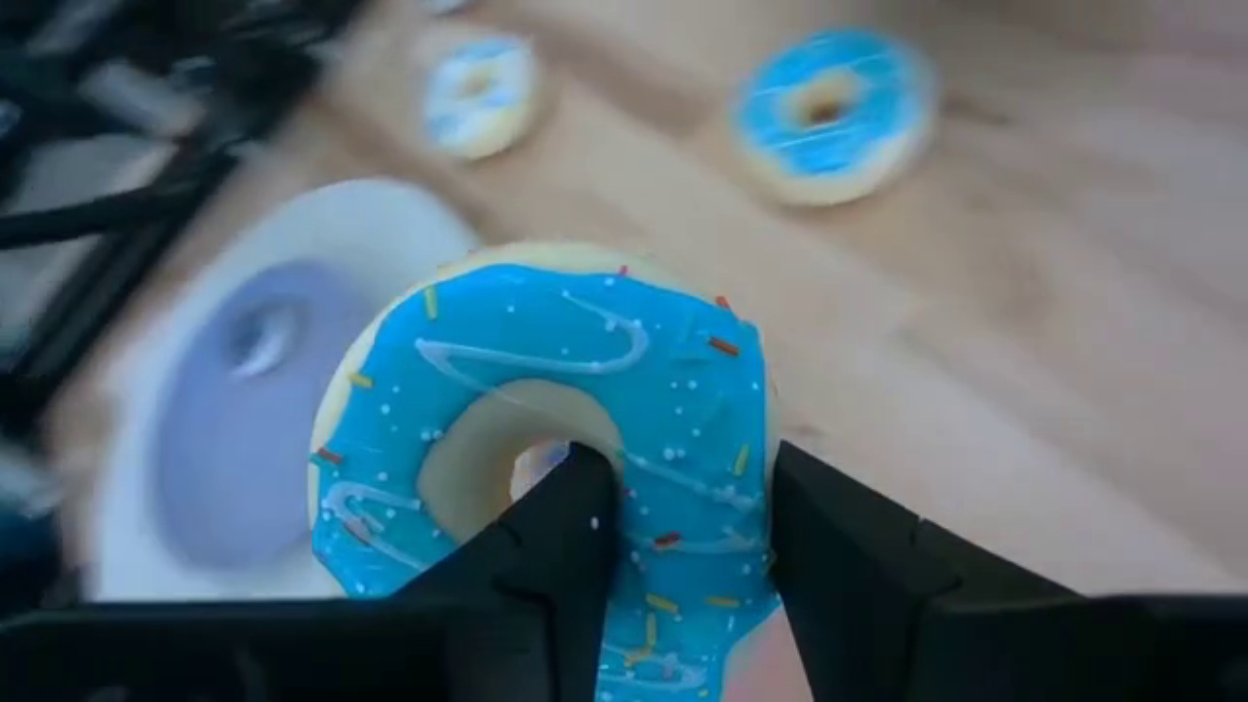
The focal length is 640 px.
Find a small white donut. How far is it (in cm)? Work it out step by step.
Pixel: (482, 80)
Opposite edges: (481, 39), (481, 156)
Size in pixels = 156 − 39 = 117 px
Real size ≈ 7.2 cm
Depth = focal length × real size / size in pixels = 640 × 7.2 / 117 = 39.4 cm
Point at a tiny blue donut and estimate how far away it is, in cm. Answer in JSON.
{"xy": [833, 119], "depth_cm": 26.9}
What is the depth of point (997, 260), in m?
0.247
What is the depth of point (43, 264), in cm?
61.2
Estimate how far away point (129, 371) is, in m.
0.514
